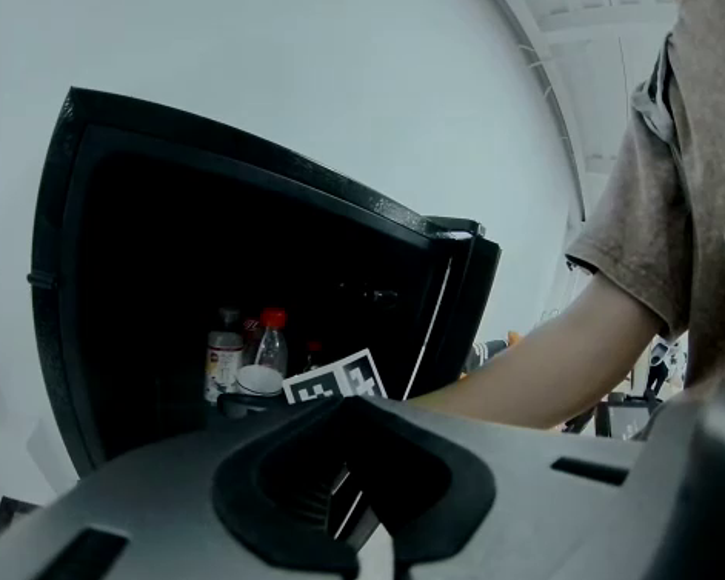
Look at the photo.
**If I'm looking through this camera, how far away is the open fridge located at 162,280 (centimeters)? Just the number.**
31.2

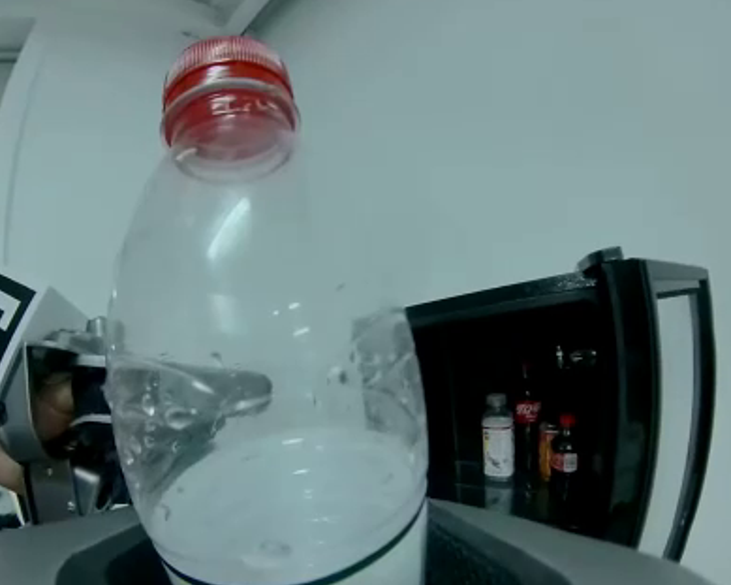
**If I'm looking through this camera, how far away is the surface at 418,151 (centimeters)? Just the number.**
82.5

